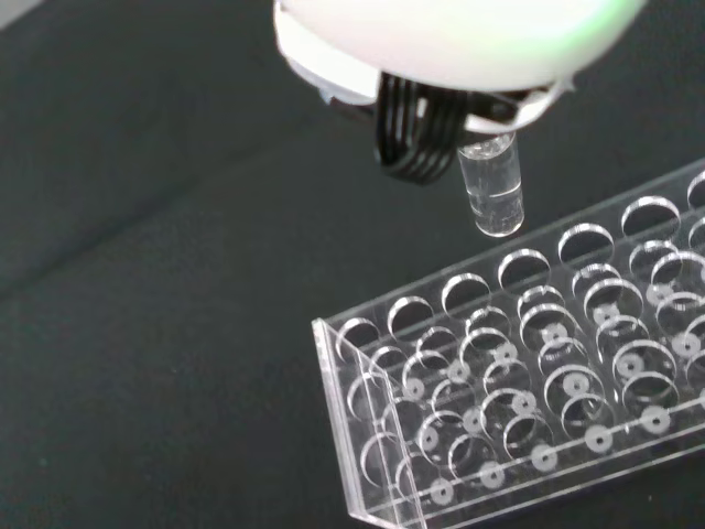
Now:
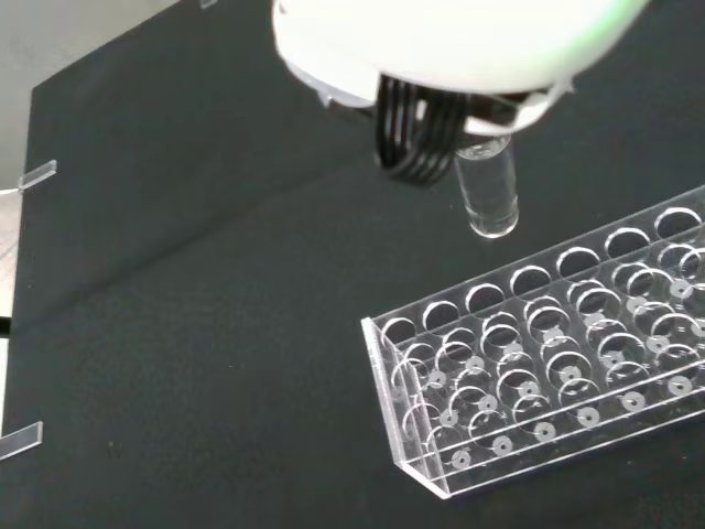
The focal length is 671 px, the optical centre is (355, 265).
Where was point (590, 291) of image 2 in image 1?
[601, 284]
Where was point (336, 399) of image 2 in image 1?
[291, 414]
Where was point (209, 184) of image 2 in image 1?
[151, 155]
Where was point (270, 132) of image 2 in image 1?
[221, 93]
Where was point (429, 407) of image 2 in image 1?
[402, 424]
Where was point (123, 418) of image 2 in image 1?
[46, 434]
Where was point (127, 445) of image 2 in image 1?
[48, 467]
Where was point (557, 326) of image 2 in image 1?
[560, 323]
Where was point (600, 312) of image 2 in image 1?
[614, 306]
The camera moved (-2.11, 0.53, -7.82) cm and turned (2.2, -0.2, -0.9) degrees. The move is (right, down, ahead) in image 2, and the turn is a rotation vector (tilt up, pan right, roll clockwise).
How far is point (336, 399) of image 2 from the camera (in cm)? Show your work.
Same point in image 1: (291, 414)
Lens distortion: small
Without the rotation = (291, 414) rotated by (-2.2, 0.2, 0.9) degrees = (290, 440)
Parallax in x = 290 - 336 = -46 px
Pixels from centre = 290 - 355 = -65 px
Depth = (focal length * move right - pixels from centre * move ahead) / parallax = (671 * (-2.11) - (-65) * (-7.82)) / (-46) = (-1415.81 - 508.3) / (-46) = -1924.11 / (-46) = 41.8 cm
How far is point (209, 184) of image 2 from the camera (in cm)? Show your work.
Same point in image 1: (151, 155)
Lens distortion: small
Without the rotation = (151, 155) rotated by (-2.2, 0.2, 0.9) degrees = (156, 178)
Parallax in x = 156 - 209 = -53 px
Pixels from centre = 156 - 355 = -199 px
Depth = (focal length * move right - pixels from centre * move ahead) / parallax = (671 * (-2.11) - (-199) * (-7.82)) / (-53) = (-1415.81 - 1556.18) / (-53) = -2971.99 / (-53) = 56.1 cm
